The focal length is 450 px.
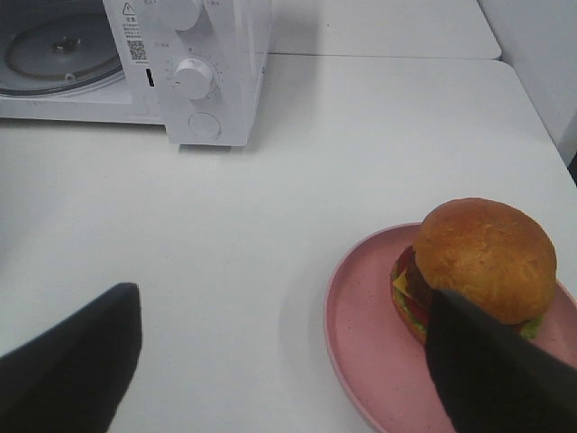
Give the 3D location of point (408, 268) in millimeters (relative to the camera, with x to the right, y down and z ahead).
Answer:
(91, 52, 345)

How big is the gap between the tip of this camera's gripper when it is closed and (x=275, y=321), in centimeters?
26.5

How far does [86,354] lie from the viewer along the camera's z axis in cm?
8.7

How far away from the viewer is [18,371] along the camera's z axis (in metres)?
0.075

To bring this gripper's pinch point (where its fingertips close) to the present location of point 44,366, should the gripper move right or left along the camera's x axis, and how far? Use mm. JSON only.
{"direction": "left", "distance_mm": 41}

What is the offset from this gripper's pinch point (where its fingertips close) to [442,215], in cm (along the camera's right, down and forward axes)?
(10.0, -2.2, 17.5)

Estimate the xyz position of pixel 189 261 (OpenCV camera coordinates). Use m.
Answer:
(-0.093, 0.056, 0.421)

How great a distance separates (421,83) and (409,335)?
385mm

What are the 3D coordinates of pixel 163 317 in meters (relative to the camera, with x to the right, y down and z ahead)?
(-0.106, 0.099, 0.382)

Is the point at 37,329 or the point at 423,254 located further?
the point at 37,329

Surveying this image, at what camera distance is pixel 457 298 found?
0.108 meters

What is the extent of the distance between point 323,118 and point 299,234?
0.627 feet

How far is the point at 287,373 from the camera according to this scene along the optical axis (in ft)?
1.135

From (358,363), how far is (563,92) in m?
0.404

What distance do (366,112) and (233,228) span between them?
0.246m

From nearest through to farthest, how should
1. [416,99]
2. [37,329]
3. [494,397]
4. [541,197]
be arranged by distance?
[494,397] < [37,329] < [541,197] < [416,99]

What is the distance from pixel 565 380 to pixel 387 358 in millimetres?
279

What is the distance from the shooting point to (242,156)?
525mm

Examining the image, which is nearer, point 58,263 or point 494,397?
point 494,397

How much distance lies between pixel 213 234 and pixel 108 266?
99mm

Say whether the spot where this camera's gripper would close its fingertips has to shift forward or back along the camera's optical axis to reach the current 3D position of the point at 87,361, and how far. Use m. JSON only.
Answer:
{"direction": "back", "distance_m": 0.033}

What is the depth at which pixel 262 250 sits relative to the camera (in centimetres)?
42.8

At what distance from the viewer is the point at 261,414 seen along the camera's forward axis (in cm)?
32.6

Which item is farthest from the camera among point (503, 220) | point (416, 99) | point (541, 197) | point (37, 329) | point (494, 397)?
point (416, 99)

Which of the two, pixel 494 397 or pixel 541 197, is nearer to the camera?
pixel 494 397

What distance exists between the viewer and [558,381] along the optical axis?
0.076 meters

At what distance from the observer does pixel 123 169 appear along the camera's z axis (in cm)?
51.1
